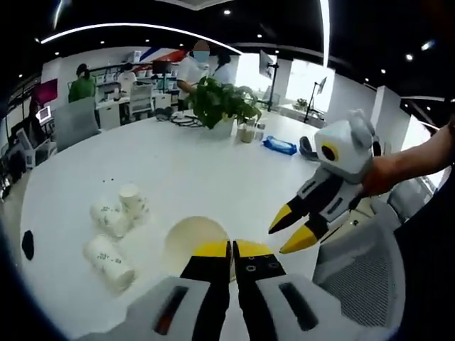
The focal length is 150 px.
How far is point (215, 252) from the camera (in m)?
0.091
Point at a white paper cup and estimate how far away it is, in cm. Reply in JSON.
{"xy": [133, 201], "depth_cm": 24.7}
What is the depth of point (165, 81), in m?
3.086
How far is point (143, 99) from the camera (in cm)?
224.5
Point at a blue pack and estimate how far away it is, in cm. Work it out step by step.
Pixel: (279, 145)
Endpoints: (263, 139), (296, 152)
Apparent span = sqrt((296 - 263)^2 + (152 - 139)^2) = 35 px
Actual span ≈ 17.8 cm
Depth = focal length * actual span / apparent span = 150 * 17.8 / 35 = 76.3 cm
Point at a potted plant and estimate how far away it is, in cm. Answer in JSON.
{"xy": [220, 103], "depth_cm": 61.6}
